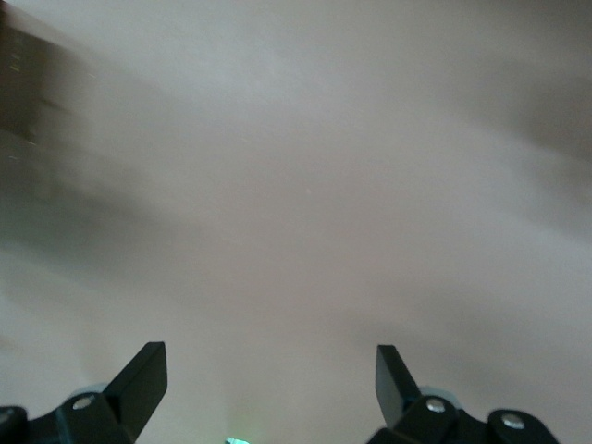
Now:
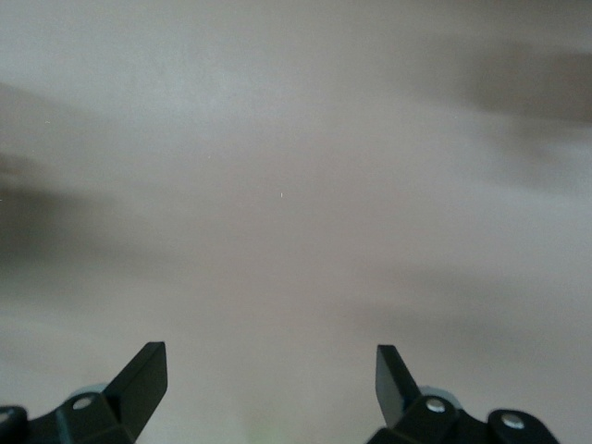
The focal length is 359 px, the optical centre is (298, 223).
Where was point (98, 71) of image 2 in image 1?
[150, 33]
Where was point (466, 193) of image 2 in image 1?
[497, 225]
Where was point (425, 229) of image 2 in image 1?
[447, 253]
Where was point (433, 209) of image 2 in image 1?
[460, 234]
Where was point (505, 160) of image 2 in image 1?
[545, 199]
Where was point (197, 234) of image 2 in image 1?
[217, 214]
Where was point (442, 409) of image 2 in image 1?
on the gripper
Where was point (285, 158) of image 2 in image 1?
[319, 155]
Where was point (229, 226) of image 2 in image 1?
[251, 212]
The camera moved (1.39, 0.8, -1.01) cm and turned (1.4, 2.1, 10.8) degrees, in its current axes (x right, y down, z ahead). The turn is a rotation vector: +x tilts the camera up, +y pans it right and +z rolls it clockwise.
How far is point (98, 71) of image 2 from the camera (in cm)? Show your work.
Same point in image 1: (150, 33)
Lens distortion: small
With the camera's turn undone = (150, 33) rotated by (-1.4, -2.1, -10.8) degrees = (104, 73)
Shift in x = 104 - 98 = 6 px, too small to triangulate
Estimated depth ≈ 57.0 cm
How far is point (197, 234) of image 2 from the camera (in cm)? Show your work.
Same point in image 1: (217, 214)
Lens distortion: small
With the camera's turn undone = (217, 214) rotated by (-1.4, -2.1, -10.8) degrees = (204, 239)
Shift in x = 204 - 197 = 7 px, too small to triangulate
Estimated depth ≈ 60.1 cm
